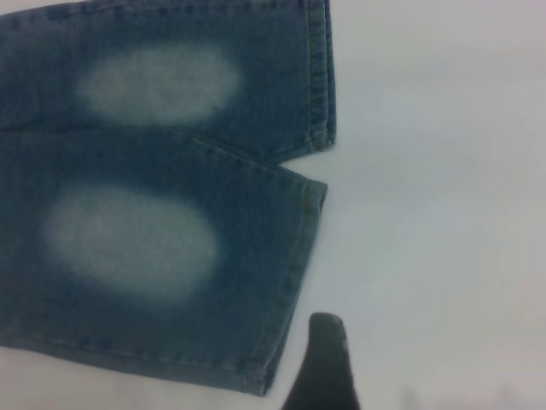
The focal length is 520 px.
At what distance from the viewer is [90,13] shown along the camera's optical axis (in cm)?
60.2

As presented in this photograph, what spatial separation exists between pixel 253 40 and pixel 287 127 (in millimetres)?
113

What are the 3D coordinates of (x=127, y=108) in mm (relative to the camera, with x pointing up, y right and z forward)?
(106, -147, 545)

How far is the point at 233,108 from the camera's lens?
0.524 metres

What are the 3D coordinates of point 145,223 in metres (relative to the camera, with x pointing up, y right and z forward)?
(-0.013, -0.116, 0.492)

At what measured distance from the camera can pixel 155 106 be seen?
0.541m

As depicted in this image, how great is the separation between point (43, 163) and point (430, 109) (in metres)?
0.382

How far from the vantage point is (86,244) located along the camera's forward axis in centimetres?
49.9

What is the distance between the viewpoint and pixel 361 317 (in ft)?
1.410

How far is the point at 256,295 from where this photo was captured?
45.0 centimetres

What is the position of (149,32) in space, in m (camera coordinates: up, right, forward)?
(0.193, -0.129, 0.571)

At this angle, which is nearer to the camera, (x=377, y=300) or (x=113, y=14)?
(x=377, y=300)

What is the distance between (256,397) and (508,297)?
21.6cm

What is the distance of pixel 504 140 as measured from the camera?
46.2 centimetres

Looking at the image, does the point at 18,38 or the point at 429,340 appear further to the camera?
the point at 18,38

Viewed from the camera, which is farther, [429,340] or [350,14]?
[350,14]

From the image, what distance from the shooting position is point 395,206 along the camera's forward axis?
45.8 cm

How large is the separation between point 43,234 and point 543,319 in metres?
0.450

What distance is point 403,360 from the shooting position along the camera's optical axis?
16.25 inches

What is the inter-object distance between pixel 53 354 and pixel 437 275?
343 mm

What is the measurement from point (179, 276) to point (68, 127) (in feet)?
0.657
